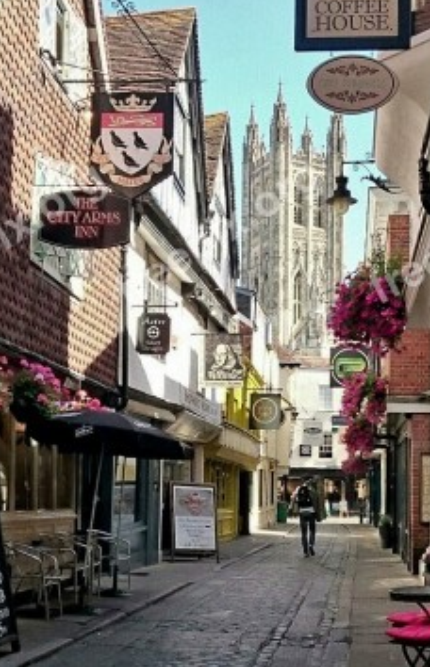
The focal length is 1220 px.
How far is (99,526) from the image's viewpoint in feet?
63.7

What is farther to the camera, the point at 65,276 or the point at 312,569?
the point at 312,569

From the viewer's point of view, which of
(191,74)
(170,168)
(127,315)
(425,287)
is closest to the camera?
(425,287)

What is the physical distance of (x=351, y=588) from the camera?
1865 cm

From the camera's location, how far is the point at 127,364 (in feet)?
67.1

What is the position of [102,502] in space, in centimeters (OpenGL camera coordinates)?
(-179, -270, -1962)

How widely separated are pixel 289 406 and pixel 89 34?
42.8m

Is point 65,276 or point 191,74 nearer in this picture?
point 65,276

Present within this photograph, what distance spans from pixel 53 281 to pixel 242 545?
1684 centimetres

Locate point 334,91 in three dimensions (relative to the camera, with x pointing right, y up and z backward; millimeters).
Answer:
(996, 2019, -10039)

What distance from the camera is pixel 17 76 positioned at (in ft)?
48.2

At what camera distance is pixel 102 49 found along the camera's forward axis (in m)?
18.4

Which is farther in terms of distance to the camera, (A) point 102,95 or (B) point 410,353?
(B) point 410,353

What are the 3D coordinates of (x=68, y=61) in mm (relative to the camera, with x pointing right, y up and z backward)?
(-2082, 3884, -17318)

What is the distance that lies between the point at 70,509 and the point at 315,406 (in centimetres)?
6064

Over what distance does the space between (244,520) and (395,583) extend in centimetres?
2116

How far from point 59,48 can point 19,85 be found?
8.22 feet

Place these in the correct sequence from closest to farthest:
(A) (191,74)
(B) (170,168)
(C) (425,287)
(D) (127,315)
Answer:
(C) (425,287), (B) (170,168), (D) (127,315), (A) (191,74)

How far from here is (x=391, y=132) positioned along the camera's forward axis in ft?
46.4

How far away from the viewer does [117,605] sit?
15340 millimetres

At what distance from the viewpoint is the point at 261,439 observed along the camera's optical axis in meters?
47.1

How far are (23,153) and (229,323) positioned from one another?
2038cm

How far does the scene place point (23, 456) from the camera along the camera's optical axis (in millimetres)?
15150
